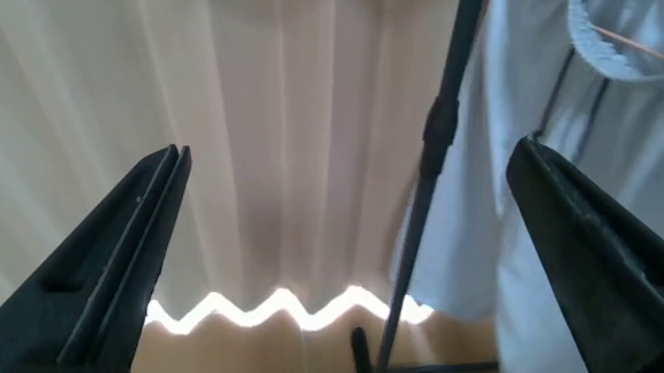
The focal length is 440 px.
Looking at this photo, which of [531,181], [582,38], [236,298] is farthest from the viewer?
[236,298]

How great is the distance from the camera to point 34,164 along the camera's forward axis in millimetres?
688

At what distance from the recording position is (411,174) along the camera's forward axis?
0.80 m

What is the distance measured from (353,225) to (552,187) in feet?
2.35

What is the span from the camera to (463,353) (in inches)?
41.80

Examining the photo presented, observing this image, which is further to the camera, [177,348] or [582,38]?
[177,348]

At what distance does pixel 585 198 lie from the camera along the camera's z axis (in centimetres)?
15.8

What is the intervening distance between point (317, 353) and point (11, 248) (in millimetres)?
691

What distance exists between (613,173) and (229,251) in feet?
2.29

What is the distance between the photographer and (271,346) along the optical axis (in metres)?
1.06

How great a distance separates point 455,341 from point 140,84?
35.80 inches

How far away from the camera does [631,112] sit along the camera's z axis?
363mm

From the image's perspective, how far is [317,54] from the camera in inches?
23.91

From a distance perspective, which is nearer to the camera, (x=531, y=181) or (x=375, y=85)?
(x=531, y=181)

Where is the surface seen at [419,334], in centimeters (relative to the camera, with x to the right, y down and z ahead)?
(21.5, 36.4, 108.8)

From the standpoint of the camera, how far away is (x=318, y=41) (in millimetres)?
593

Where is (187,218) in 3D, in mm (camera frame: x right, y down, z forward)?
(-275, 61, 824)

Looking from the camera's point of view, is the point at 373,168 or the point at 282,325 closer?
the point at 373,168

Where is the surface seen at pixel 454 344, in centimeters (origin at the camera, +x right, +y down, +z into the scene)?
(29.7, 38.2, 107.5)

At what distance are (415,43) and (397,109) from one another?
11.1 centimetres

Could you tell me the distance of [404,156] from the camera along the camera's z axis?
76.3cm

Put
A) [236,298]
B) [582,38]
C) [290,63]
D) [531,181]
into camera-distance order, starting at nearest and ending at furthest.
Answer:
[531,181] → [582,38] → [290,63] → [236,298]

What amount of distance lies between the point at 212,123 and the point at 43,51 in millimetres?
242
